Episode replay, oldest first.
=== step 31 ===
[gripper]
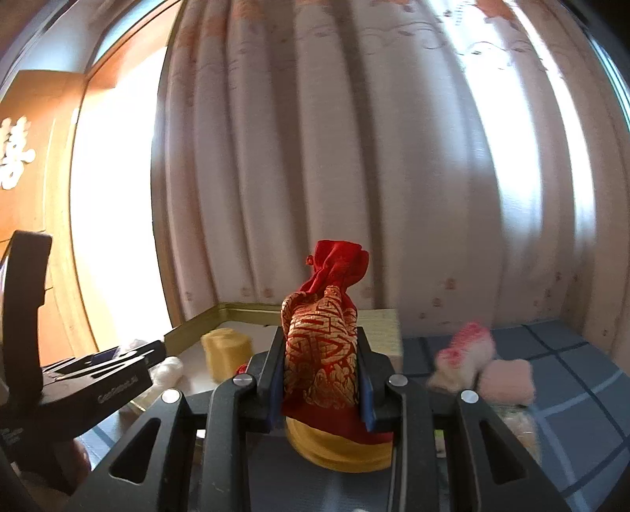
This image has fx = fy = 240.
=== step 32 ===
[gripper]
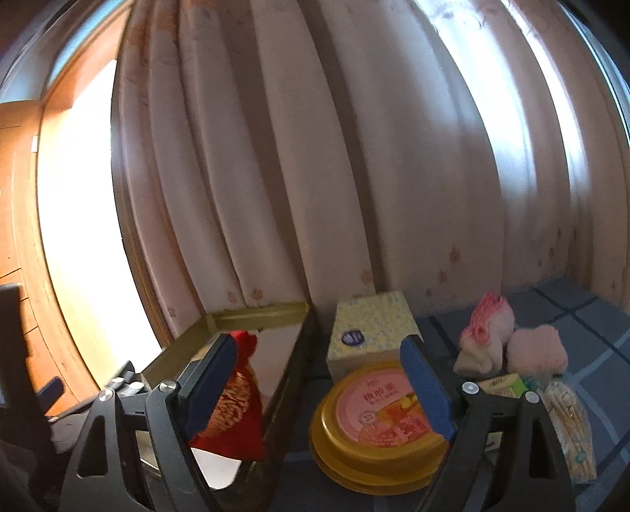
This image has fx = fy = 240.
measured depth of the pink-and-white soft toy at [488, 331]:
18.4 cm
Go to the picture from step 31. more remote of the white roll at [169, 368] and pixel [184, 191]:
pixel [184, 191]
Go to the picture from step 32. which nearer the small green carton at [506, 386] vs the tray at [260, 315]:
the small green carton
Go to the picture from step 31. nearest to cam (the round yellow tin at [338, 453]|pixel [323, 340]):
pixel [323, 340]
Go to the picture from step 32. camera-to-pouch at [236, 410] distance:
13.3 cm
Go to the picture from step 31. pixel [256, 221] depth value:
34.0 cm
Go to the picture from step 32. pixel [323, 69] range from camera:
23.5 cm
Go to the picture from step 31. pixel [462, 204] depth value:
28.4 cm
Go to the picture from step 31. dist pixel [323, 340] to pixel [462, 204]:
29.9 cm
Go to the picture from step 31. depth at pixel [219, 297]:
42.6 cm
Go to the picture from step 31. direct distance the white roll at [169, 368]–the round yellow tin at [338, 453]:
22.7 cm
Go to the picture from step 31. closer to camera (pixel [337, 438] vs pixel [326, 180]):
pixel [337, 438]
